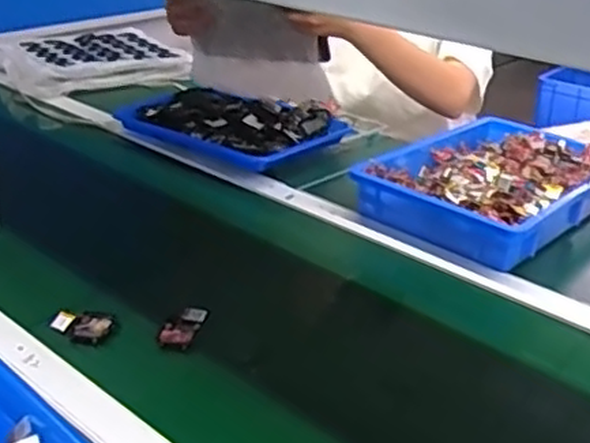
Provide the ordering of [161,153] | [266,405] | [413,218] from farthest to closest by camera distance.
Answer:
[161,153], [413,218], [266,405]

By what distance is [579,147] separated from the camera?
109.0 cm

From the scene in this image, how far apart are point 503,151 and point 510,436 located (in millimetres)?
496

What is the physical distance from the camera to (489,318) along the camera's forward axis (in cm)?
115.8

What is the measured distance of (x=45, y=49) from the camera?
1.414m

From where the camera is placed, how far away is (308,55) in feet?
3.572

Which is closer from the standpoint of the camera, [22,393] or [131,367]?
[22,393]

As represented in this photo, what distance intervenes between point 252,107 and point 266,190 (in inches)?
7.83

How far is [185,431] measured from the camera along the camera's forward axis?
2.213ft

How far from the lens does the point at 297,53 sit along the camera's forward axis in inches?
42.74

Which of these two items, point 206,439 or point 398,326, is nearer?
point 206,439

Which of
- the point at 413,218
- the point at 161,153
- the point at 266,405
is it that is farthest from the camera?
the point at 161,153

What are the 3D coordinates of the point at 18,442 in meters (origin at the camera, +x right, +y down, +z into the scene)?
(-0.206, 0.164, 0.579)

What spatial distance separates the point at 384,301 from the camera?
3.839ft

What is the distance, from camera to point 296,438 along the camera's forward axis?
27.66 inches

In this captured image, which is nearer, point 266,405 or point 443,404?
point 266,405

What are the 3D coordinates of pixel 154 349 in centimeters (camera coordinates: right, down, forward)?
(-13.0, 11.8, 71.6)

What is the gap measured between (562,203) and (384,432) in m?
0.521

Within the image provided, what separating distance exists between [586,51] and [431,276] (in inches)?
33.34

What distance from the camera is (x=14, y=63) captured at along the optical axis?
1.391 m

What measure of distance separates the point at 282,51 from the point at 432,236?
0.377m

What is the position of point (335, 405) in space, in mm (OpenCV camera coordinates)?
(64, 285, 1206)

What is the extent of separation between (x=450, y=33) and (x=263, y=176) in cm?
71.1
